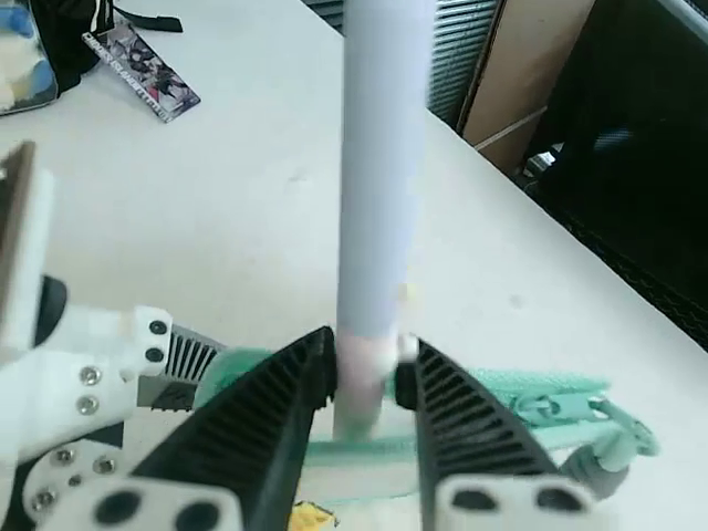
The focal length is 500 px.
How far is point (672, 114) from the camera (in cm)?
48.3
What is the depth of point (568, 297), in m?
0.43
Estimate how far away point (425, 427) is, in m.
0.10
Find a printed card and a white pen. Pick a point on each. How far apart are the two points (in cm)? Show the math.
Printed card: pixel (142, 61), depth: about 49.1 cm
White pen: pixel (371, 188), depth: about 10.1 cm
Gap across the image: about 28.7 cm
Depth gap = 49.1 - 10.1 = 39.0 cm
Straight-line distance = sqrt(gap across the image^2 + depth gap^2) = sqrt(28.7^2 + 39.0^2) = 48.4 cm
